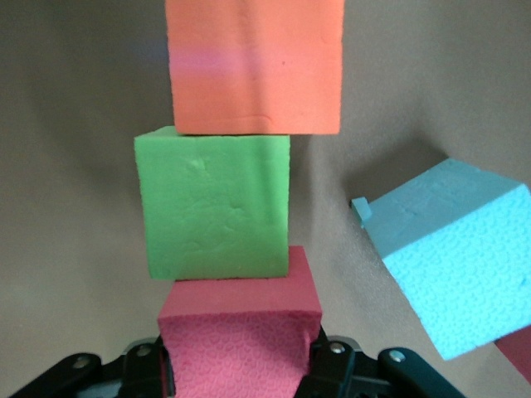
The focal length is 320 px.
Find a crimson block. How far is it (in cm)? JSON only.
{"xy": [239, 336], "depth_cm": 11.1}
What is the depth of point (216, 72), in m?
0.098
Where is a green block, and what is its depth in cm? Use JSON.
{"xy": [216, 203], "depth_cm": 11.6}
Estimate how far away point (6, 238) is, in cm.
20.5
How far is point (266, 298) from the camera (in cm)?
11.6
